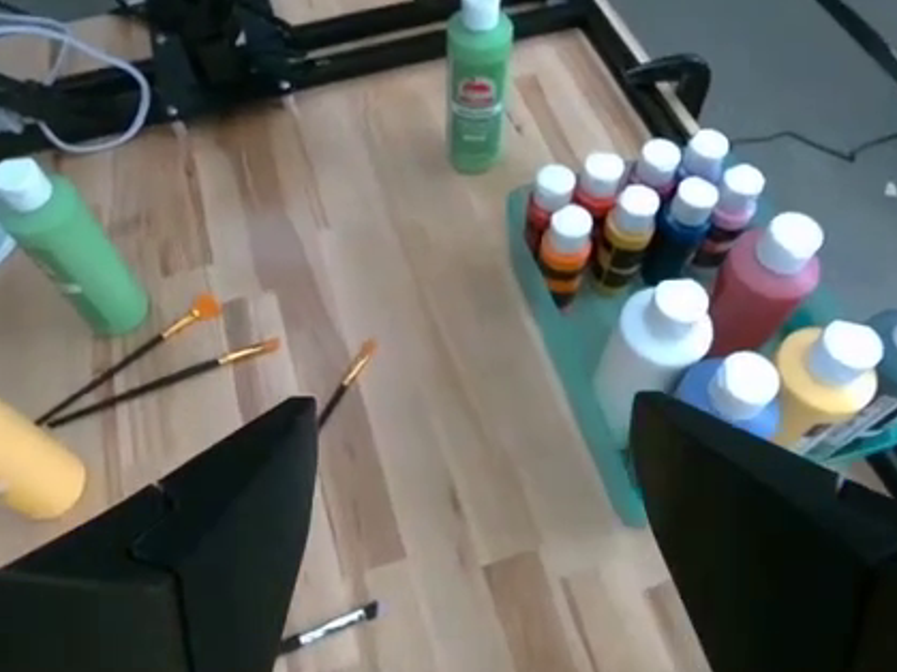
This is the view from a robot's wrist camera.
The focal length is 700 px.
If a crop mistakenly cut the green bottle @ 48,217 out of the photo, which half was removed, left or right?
left
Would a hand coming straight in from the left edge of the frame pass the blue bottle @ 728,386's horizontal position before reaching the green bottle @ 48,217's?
no
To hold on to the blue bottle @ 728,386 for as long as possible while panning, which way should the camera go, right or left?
right
